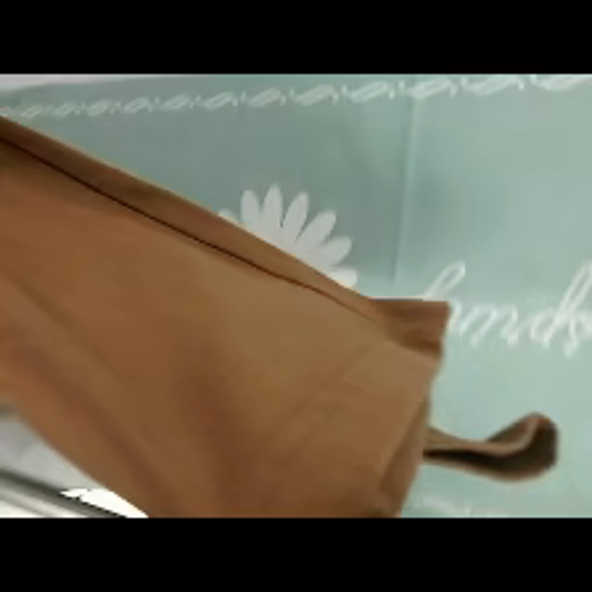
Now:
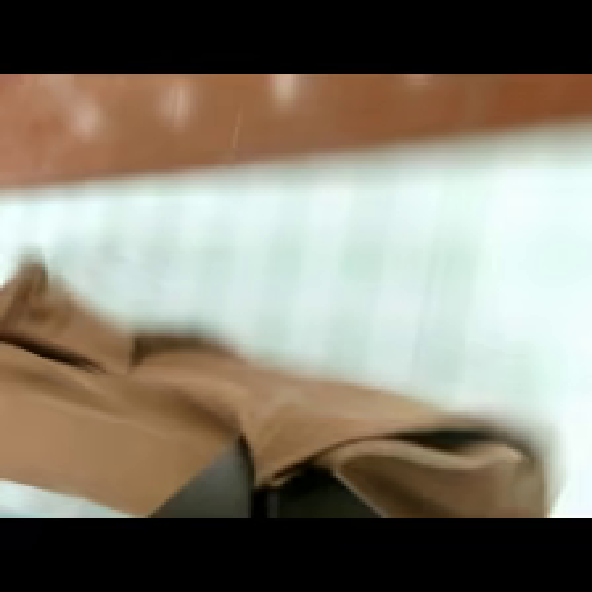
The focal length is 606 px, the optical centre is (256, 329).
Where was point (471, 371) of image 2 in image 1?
out of view
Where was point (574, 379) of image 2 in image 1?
out of view
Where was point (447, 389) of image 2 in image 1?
out of view
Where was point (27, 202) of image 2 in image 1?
out of view
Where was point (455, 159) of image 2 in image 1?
out of view
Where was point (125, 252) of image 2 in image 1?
out of view
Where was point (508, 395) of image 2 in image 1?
out of view
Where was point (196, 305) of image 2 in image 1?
out of view
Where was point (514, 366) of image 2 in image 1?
out of view
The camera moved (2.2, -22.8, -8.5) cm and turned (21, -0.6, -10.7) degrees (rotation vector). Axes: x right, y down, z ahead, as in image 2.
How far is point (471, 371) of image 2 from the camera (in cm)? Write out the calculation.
Match in image 1: out of view, so can't triangulate
Depth by eye ≈ 48.2 cm
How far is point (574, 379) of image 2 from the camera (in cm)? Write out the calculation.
Match in image 1: out of view, so can't triangulate
Depth by eye ≈ 44.7 cm
